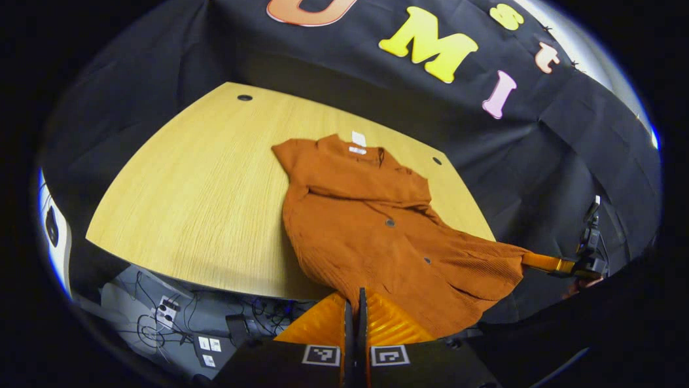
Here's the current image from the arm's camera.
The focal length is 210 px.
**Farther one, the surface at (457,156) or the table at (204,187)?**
the surface at (457,156)

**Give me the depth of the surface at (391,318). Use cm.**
about 9.5 centimeters

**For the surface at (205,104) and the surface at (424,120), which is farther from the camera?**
the surface at (424,120)

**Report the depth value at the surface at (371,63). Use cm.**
about 60.0 centimeters

